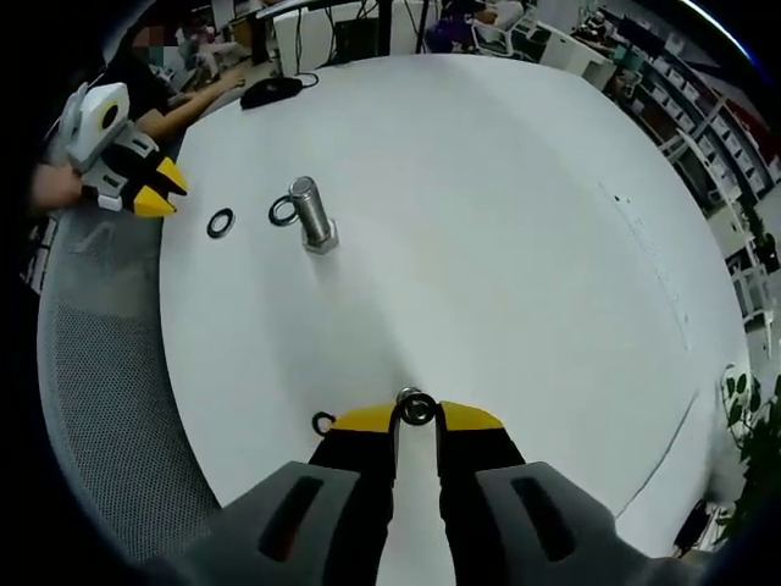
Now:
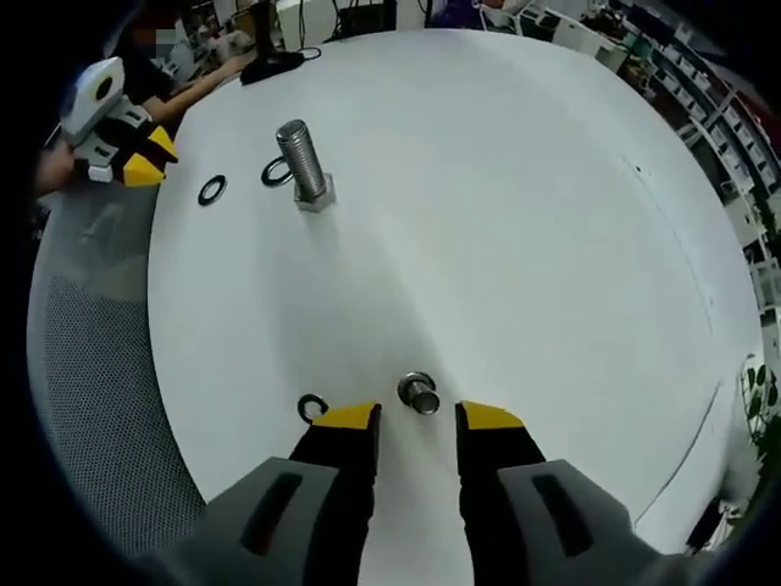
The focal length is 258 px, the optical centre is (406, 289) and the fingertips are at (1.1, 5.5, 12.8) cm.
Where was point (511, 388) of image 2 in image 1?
[494, 400]
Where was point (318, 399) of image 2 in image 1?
[329, 416]
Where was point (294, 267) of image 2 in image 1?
[303, 303]
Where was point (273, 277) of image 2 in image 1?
[285, 311]
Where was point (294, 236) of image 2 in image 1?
[301, 274]
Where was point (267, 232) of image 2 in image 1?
[277, 270]
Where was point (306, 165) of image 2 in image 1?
[315, 217]
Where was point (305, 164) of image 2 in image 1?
[314, 216]
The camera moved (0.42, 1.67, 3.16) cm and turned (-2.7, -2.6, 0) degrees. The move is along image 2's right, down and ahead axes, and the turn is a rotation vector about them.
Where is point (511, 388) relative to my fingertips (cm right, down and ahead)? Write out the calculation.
Match in image 1: (494, 400)
Lens distortion: too large to triangulate
Depth: about 14.0 cm
Right of the camera: about 6.5 cm
Down from the camera: about 6.1 cm
From the fingertips = (right, down, depth) - fingertips = (6.5, 6.1, 14.0) - (1.1, 5.5, 12.8) = (5.4, 0.6, 1.2) cm
Is that point where the fingertips would close? no
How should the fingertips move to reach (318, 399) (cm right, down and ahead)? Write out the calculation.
Match in image 1: (329, 416)
Lens distortion: too large to triangulate
Depth: about 13.6 cm
Right of the camera: about -5.2 cm
Down from the camera: about 6.5 cm
From the fingertips = (right, down, depth) - fingertips = (-5.2, 6.5, 13.6) - (1.1, 5.5, 12.8) = (-6.3, 1.0, 0.8) cm
Is that point where the fingertips would close? no
